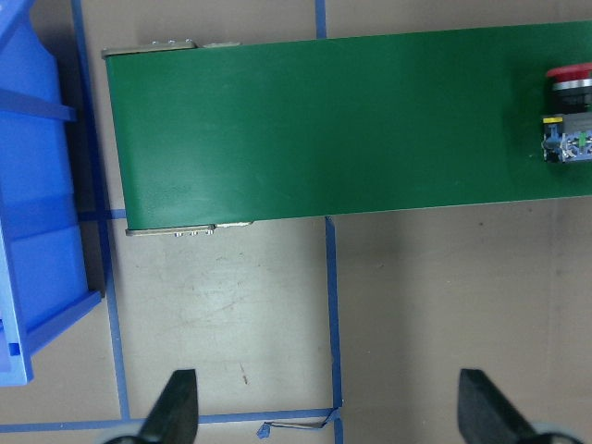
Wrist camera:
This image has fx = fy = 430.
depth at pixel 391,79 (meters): 0.369
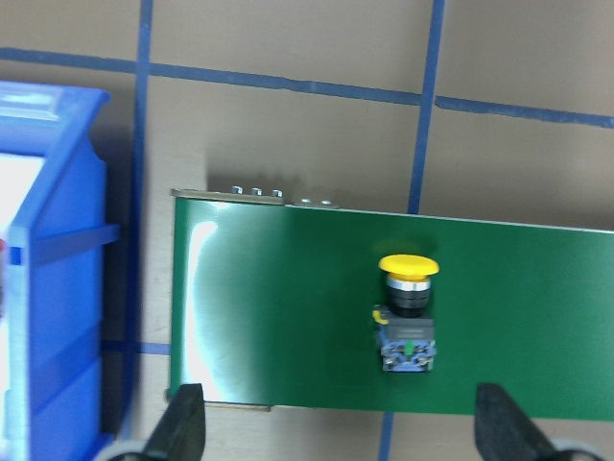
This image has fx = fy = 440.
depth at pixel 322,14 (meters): 0.369
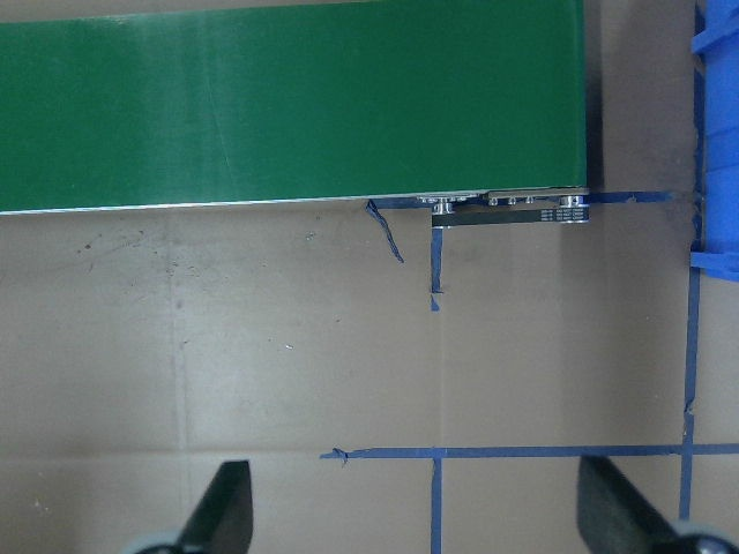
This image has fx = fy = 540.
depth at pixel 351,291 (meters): 0.506
